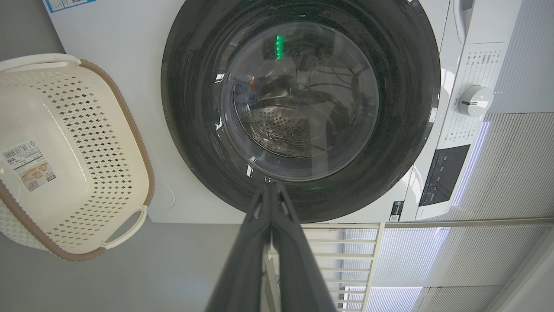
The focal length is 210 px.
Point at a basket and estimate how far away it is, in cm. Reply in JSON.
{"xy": [129, 126], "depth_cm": 39.4}
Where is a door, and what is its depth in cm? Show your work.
Pixel: (194, 108)
Opposite edges: (165, 111), (430, 111)
Apparent size = 430 - 165 = 265 px
True size ≈ 42.3 cm
Depth = focal length · true size / apparent size = 210 · 42.3 / 265 = 33.5 cm
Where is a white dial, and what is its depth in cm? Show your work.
Pixel: (475, 99)
Opposite edges: (470, 116), (480, 85)
Apparent size = √((480 - 470)² + (116 - 85)²) = 33 px
True size ≈ 4.8 cm
Depth = focal length · true size / apparent size = 210 · 4.8 / 33 = 30.5 cm
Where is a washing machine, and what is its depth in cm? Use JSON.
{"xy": [121, 43], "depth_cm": 34.7}
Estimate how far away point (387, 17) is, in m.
0.27
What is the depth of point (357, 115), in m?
0.38
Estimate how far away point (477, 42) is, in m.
0.28
